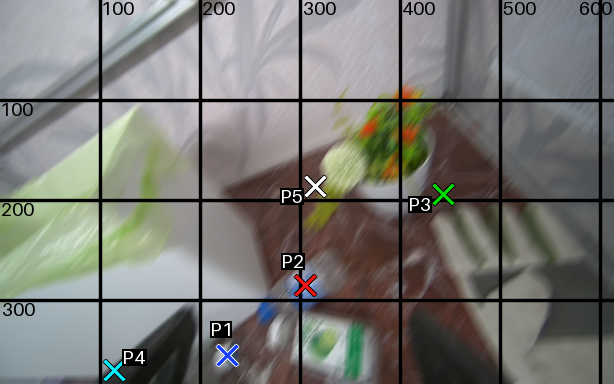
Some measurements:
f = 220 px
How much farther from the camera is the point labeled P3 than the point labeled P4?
31.7 centimeters

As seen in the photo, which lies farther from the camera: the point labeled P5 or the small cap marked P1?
the point labeled P5

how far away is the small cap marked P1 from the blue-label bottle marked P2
15.9 centimeters

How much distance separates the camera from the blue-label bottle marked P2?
33.6 centimeters

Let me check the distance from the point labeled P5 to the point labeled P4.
47.0 centimeters

